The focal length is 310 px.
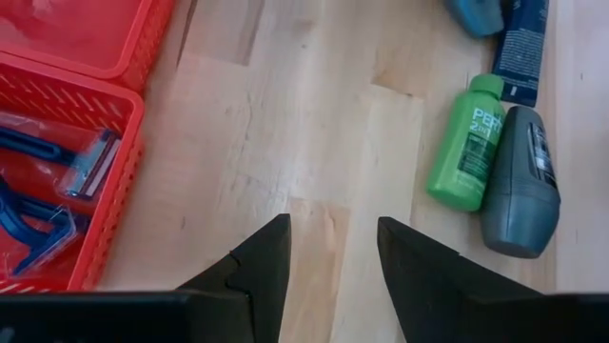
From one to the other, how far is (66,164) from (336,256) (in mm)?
169

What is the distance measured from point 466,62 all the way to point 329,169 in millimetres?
146

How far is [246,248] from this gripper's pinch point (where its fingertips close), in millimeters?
40

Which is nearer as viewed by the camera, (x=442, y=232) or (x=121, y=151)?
(x=121, y=151)

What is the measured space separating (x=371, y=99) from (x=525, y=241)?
0.133m

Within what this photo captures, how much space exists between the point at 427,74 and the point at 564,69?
133 millimetres

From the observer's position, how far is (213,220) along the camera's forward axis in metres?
0.189

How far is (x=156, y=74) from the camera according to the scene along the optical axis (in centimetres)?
19.6

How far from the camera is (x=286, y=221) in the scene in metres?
0.101

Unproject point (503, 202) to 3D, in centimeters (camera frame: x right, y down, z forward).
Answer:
(12.4, 1.7, 19.2)

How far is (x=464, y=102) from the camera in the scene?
215mm

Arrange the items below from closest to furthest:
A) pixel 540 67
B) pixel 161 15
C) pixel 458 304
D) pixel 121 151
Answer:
1. pixel 458 304
2. pixel 121 151
3. pixel 161 15
4. pixel 540 67

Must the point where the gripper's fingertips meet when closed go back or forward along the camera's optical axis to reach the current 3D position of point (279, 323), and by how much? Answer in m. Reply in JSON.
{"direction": "back", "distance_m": 0.022}

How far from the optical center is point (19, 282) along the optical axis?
156 mm

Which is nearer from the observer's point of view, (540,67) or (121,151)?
(121,151)

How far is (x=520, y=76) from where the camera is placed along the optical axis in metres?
0.241

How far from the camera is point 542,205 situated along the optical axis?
0.186 meters

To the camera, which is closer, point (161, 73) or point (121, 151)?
point (121, 151)

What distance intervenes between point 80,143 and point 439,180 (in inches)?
8.71

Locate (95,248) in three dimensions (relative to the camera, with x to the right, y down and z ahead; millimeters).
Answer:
(-90, 31, 130)

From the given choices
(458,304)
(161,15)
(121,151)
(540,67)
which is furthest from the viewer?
(540,67)

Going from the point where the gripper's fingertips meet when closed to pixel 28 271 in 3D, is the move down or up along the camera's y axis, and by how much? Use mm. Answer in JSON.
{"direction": "down", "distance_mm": 29}

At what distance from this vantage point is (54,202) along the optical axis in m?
0.171

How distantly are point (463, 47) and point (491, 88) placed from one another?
5.1cm

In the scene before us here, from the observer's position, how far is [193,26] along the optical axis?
0.206 m

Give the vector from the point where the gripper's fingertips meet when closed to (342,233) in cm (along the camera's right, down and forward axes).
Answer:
(1.3, 2.0, 9.4)

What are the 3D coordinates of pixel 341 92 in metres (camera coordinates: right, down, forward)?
(0.024, -0.058, 0.219)
